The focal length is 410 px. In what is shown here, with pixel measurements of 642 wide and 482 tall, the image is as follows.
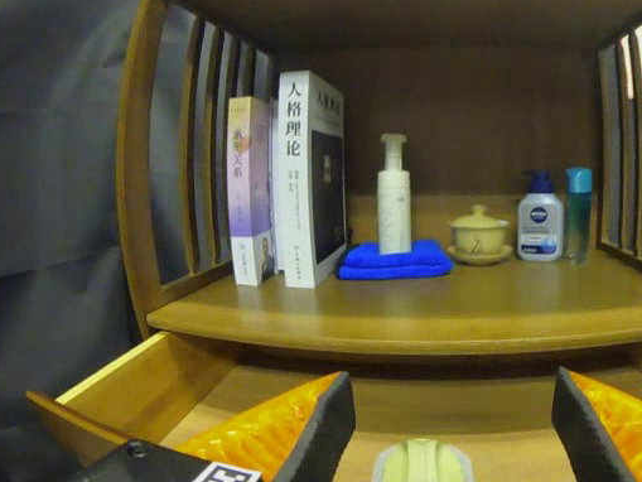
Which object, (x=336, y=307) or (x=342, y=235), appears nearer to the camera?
(x=336, y=307)

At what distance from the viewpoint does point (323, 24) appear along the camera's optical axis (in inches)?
18.83

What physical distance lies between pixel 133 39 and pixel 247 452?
0.391 metres

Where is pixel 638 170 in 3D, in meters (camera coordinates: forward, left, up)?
(0.378, -0.372, 0.095)

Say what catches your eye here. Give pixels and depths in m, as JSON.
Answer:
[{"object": "folded blue cloth", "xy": [395, 260], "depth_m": 0.478}, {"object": "slim teal bottle", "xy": [578, 215], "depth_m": 0.448}, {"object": "saucer", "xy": [481, 259], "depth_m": 0.488}, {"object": "single drawer", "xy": [452, 433], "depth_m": 0.316}, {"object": "tall white pump bottle", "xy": [394, 197], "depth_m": 0.522}]

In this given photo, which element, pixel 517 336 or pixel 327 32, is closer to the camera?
pixel 517 336

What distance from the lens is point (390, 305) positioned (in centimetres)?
38.5

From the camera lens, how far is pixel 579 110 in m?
0.504

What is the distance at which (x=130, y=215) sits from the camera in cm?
35.6

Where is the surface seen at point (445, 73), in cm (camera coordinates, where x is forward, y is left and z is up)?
(56.0, -17.5, 29.3)

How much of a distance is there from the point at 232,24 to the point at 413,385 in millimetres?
540

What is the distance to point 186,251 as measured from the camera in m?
0.462

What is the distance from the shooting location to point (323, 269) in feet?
1.620

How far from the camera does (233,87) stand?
513mm

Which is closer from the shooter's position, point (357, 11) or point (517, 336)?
point (517, 336)

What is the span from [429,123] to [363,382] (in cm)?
42.8

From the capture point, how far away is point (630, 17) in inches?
12.36

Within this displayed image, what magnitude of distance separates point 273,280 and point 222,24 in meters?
0.371
